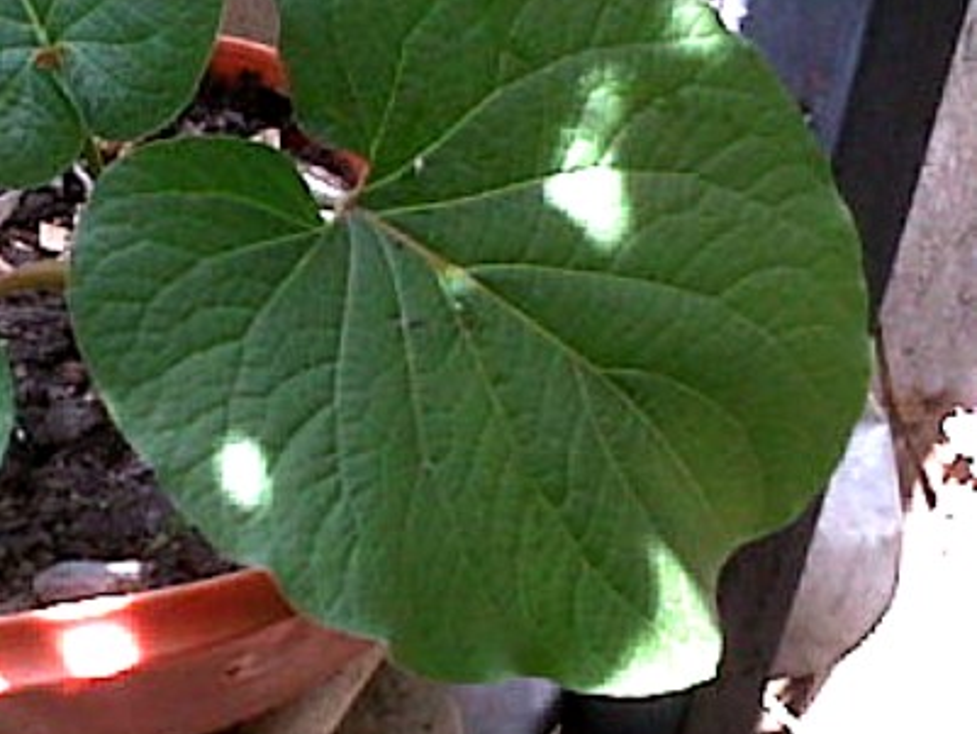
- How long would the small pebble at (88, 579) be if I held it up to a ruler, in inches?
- 1.2 inches
